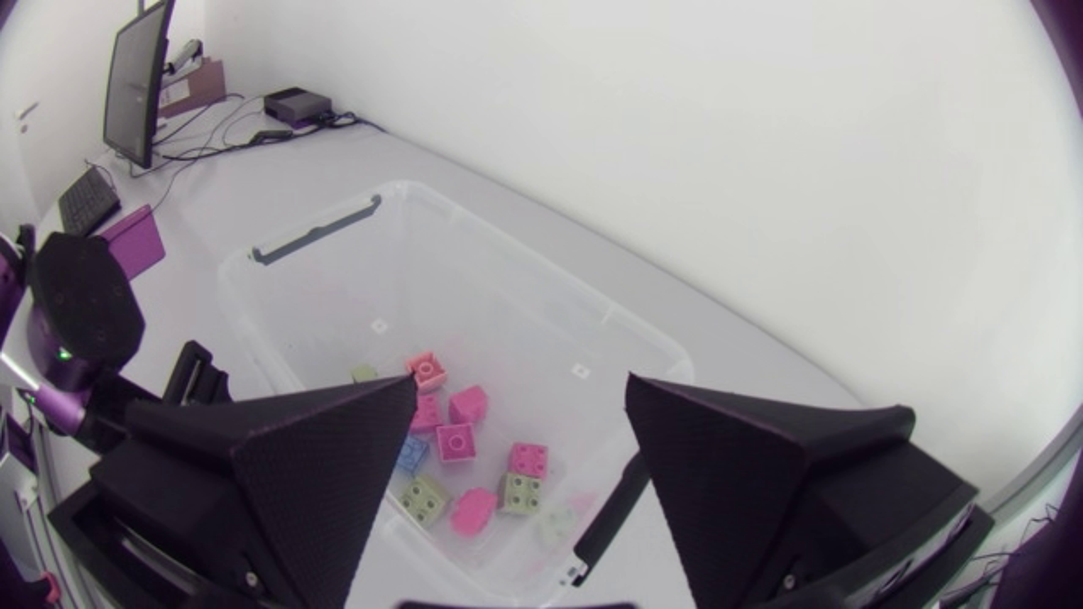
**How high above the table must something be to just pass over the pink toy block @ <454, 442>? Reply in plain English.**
The top of the pink toy block @ <454, 442> is 2.4 centimetres above the table.

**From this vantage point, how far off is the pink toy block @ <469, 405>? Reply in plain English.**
The pink toy block @ <469, 405> lies at roughly 33.1 centimetres from the camera.

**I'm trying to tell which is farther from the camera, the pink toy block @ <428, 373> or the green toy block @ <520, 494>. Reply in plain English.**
Between the pink toy block @ <428, 373> and the green toy block @ <520, 494>, the more distant from the lens is the pink toy block.

